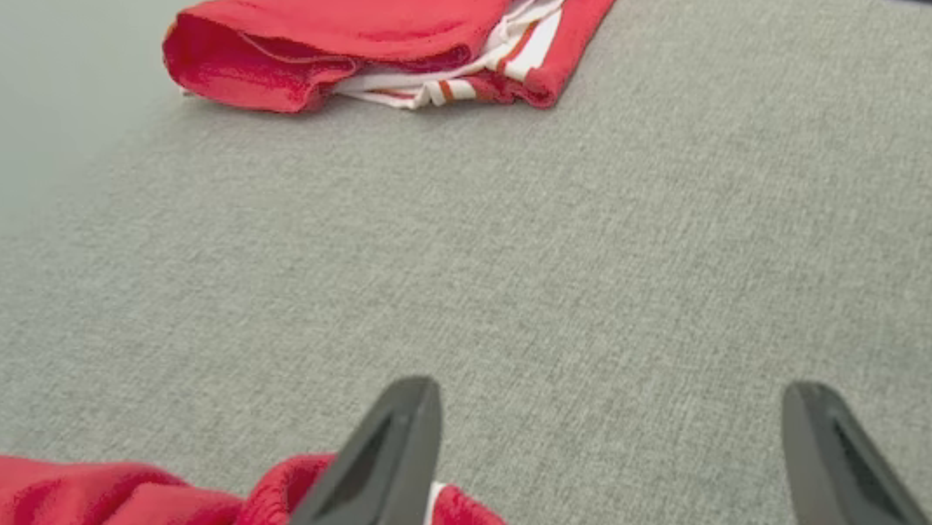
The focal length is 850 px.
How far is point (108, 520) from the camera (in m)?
0.14
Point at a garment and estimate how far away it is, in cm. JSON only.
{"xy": [441, 16], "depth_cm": 34.6}
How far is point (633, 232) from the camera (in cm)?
26.2
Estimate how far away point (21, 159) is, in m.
0.64
